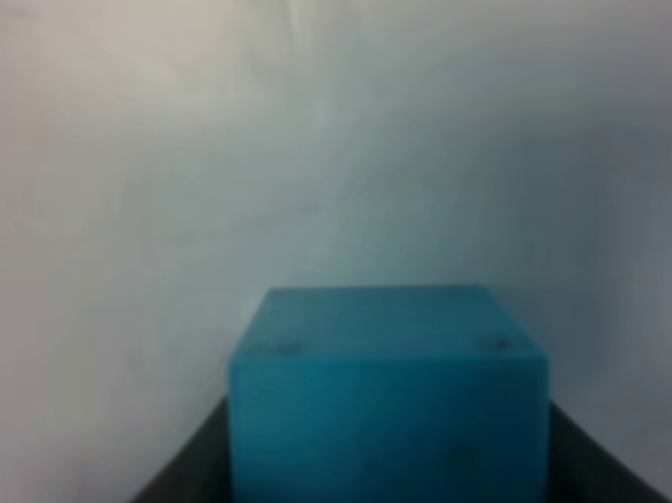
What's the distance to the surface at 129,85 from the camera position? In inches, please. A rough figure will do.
Maybe 5 in.
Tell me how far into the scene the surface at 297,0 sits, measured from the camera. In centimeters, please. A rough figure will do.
It's about 11 cm away.
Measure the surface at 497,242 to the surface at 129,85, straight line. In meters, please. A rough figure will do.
About 0.07 m, straight-line.
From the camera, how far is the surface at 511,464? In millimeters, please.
I'd estimate 99 mm.
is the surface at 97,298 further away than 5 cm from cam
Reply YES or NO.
YES
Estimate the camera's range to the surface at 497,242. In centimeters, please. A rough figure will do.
Approximately 13 cm.
